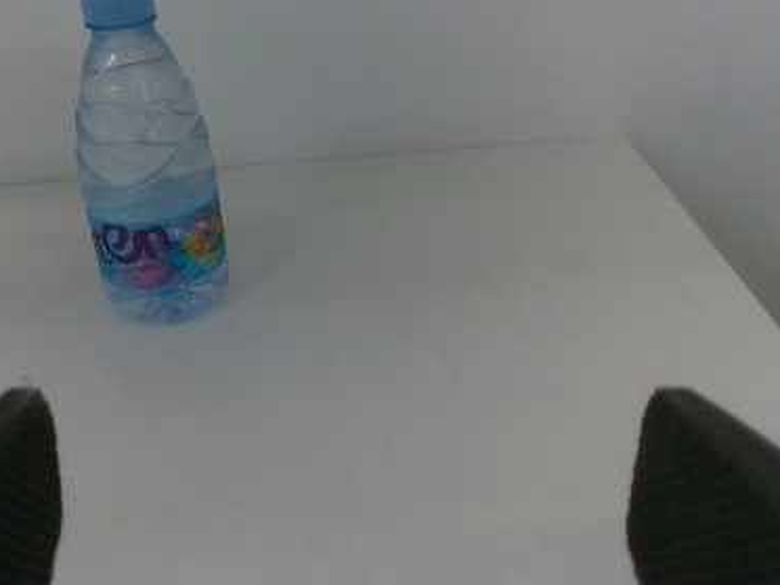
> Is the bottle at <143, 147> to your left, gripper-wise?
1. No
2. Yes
2
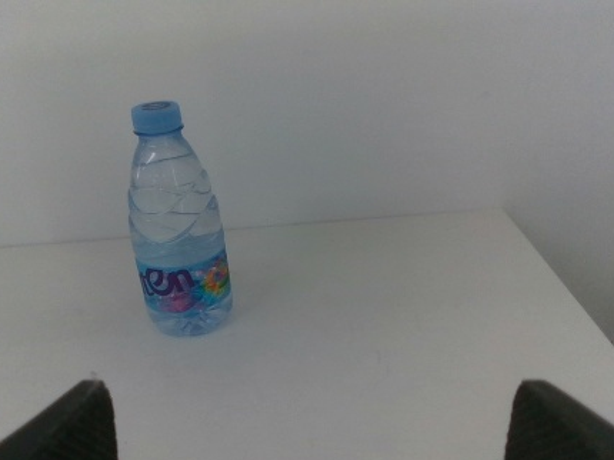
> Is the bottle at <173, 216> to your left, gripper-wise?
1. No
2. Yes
2
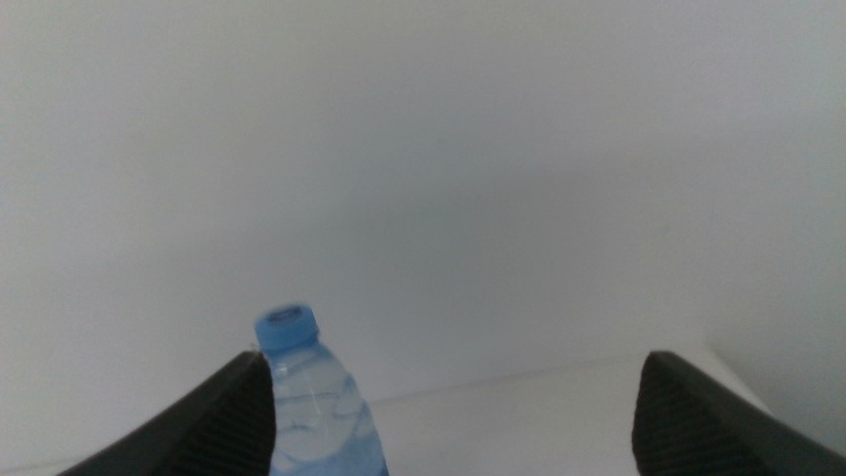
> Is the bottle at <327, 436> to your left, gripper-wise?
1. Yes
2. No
1
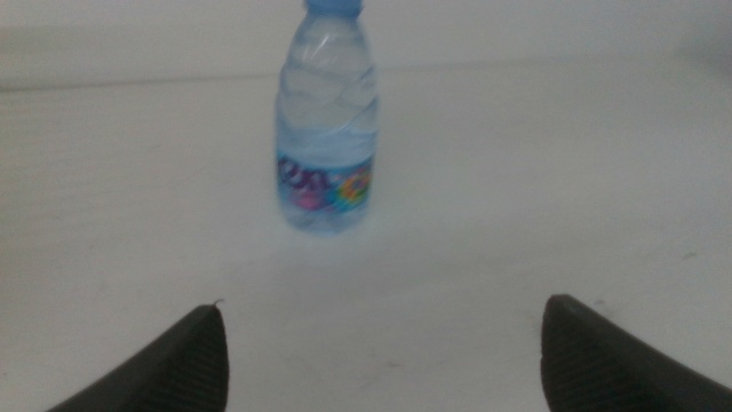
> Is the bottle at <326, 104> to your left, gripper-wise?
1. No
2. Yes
2
